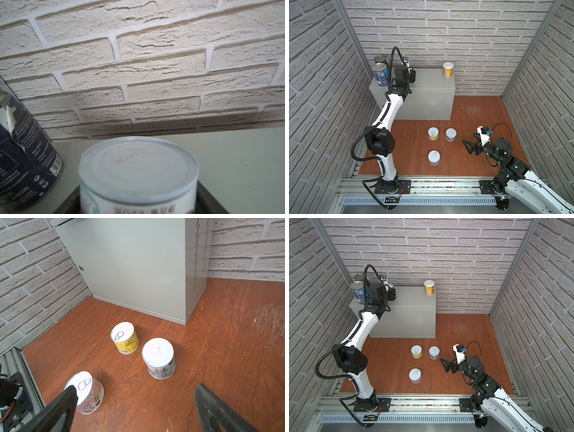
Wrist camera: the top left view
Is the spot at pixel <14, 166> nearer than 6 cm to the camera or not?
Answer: No.
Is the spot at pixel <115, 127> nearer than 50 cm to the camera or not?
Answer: Yes.
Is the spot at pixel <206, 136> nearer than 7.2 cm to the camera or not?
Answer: No.
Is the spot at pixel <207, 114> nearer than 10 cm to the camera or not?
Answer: No.
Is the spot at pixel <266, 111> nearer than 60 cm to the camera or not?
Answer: Yes.
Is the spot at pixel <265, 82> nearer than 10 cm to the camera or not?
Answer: No.
